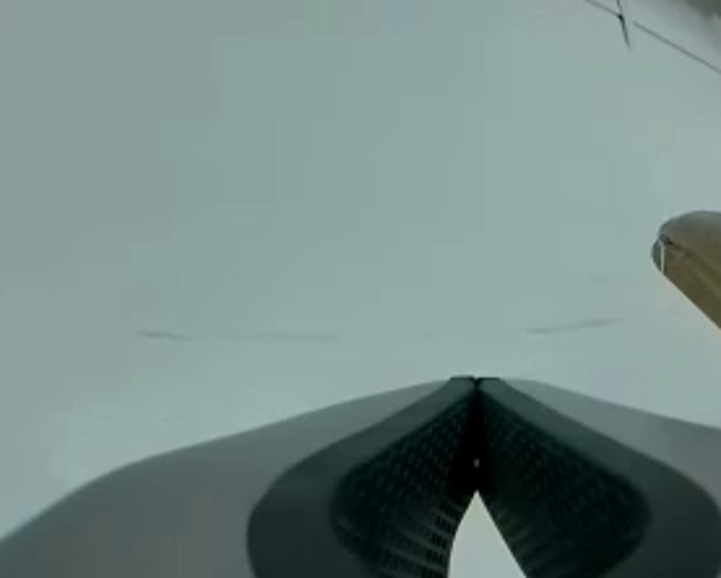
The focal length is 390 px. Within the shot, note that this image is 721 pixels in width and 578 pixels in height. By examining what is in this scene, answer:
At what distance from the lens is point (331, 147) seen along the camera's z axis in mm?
714

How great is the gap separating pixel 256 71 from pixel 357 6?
0.286 metres

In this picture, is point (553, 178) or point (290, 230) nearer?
point (290, 230)

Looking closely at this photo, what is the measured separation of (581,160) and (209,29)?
90.7 cm

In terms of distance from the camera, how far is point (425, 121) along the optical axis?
0.757 metres

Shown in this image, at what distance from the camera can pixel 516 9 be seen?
0.839 m

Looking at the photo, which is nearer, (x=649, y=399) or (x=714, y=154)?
(x=649, y=399)

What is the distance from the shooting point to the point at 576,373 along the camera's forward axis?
79.2cm

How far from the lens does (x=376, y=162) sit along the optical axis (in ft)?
2.394

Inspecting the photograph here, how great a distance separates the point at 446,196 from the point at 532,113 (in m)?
0.344

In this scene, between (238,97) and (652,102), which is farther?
(652,102)

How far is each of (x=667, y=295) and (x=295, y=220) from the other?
3.191ft

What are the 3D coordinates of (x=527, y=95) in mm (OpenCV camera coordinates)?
(397, -473, 820)

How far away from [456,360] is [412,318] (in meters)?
0.118

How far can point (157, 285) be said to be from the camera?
0.643 m

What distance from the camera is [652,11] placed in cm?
101.2

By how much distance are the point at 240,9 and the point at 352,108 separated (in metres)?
0.318

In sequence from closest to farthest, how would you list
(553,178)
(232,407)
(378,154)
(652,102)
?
(232,407) → (378,154) → (553,178) → (652,102)

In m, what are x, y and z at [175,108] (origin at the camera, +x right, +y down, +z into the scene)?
(-0.345, -0.304, 0.655)

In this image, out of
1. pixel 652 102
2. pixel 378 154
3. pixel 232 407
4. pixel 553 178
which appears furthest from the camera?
pixel 652 102

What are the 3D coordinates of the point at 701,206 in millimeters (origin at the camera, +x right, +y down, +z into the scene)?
(1098, -222, 951)

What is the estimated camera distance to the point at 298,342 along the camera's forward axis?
684 millimetres

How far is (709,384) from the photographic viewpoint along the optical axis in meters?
0.888
